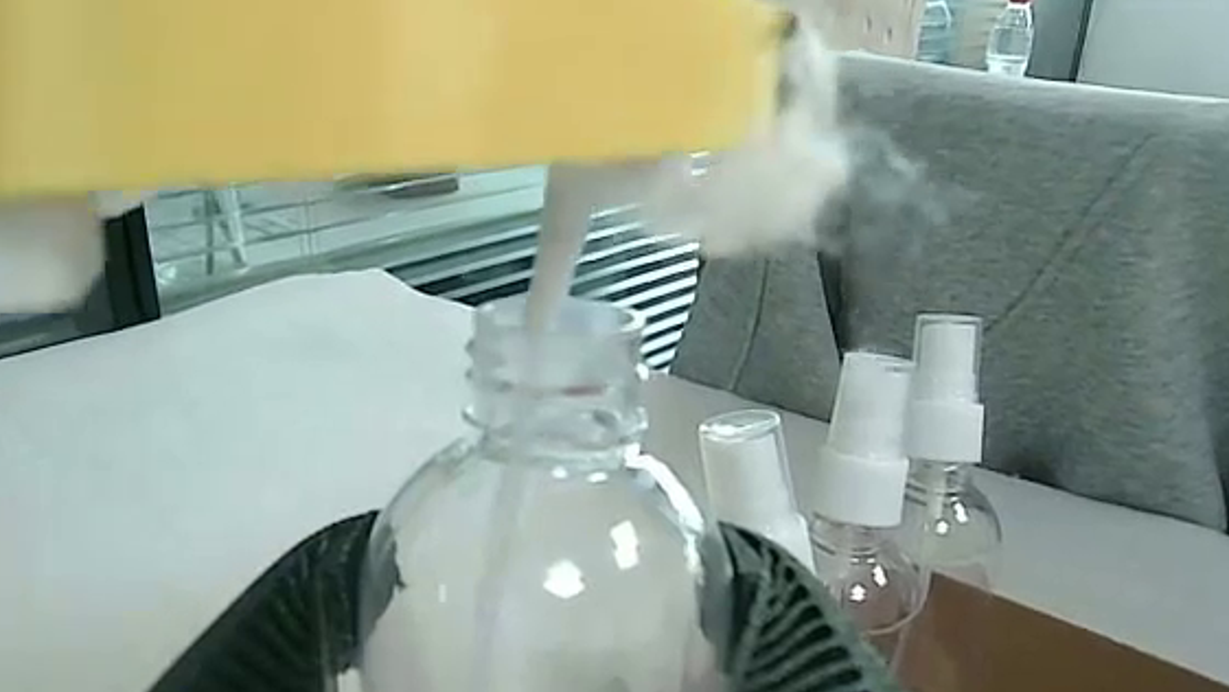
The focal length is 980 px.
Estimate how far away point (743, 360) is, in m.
0.630
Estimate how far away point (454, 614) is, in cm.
11.0
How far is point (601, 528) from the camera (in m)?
0.110
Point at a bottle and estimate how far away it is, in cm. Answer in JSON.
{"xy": [546, 607], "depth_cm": 10.8}
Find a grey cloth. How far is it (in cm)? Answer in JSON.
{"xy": [1072, 215], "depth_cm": 45.8}
